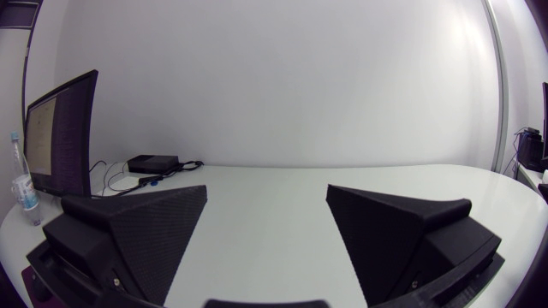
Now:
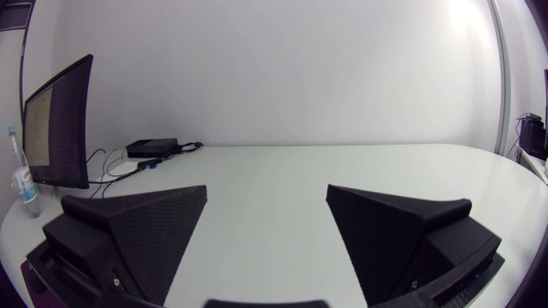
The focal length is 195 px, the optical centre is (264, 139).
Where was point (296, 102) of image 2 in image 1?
[297, 123]
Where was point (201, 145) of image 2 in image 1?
[202, 163]
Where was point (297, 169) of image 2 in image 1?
[297, 192]
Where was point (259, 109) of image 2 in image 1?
[261, 129]
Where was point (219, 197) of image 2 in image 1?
[221, 218]
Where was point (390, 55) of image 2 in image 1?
[391, 75]
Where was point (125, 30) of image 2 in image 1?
[129, 43]
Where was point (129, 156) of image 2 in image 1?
[130, 170]
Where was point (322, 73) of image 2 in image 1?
[323, 94]
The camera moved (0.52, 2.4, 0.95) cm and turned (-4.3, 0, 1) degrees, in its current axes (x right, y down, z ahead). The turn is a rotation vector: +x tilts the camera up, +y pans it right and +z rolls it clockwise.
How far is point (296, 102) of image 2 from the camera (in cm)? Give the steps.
Same point in image 1: (297, 123)
Lens distortion: small
Without the rotation = (297, 123) rotated by (4.3, 0, -1) degrees = (297, 108)
Disparity in y = 108 - 102 = 6 px, too small to triangulate
Depth: about 75.8 cm
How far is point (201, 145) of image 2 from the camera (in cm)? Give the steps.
Same point in image 1: (202, 163)
Lens distortion: small
Without the rotation = (202, 163) rotated by (4.3, 0, -1) degrees = (203, 149)
Disparity in y = 149 - 145 = 4 px, too small to triangulate
Depth: about 85.6 cm
